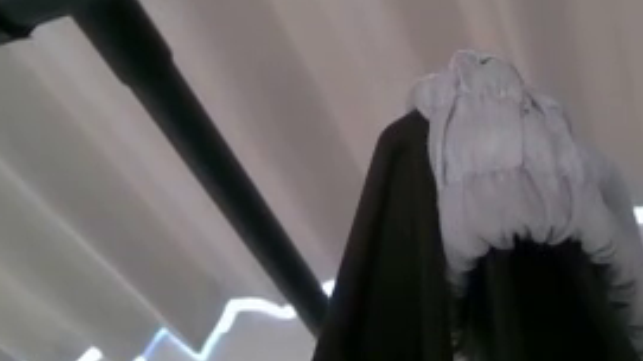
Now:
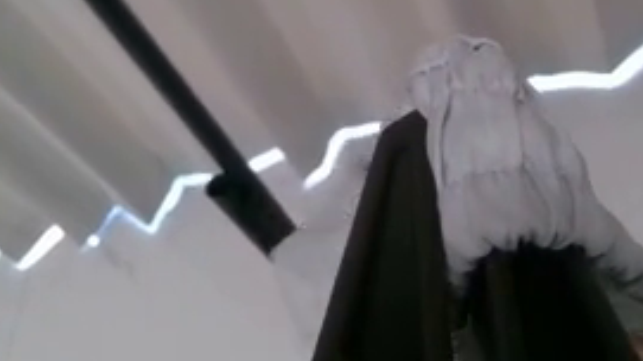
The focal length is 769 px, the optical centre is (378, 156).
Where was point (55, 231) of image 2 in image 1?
[94, 352]
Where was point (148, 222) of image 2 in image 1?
[197, 347]
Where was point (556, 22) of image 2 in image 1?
out of view
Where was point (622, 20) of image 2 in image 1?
out of view
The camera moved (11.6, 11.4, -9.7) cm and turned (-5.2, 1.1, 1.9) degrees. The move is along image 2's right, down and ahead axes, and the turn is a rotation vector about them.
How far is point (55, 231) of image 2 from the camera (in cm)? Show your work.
Same point in image 1: (94, 352)
Lens distortion: small
Corrected for the turn = (94, 352) rotated by (5.2, -1.1, -1.9) degrees = (88, 290)
Parallax in y = 290 - 231 = 59 px
Pixels from centre = 290 - 156 = 134 px
Depth = (focal length · move down - pixels from centre · move ahead) / parallax = (769 · 11.4 - 134 · (-9.7)) / 59 = (8766.6 - (-1299.8)) / 59 = 10066.4 / 59 = 170.6 cm
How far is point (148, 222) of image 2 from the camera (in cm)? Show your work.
Same point in image 1: (197, 347)
Lens distortion: small
Corrected for the turn = (197, 347) rotated by (5.2, -1.1, -1.9) degrees = (190, 281)
Parallax in y = 281 - 222 = 59 px
Pixels from centre = 281 - 156 = 125 px
Depth = (focal length · move down - pixels from centre · move ahead) / parallax = (769 · 11.4 - 125 · (-9.7)) / 59 = (8766.6 - (-1212.5)) / 59 = 9979.1 / 59 = 169.1 cm
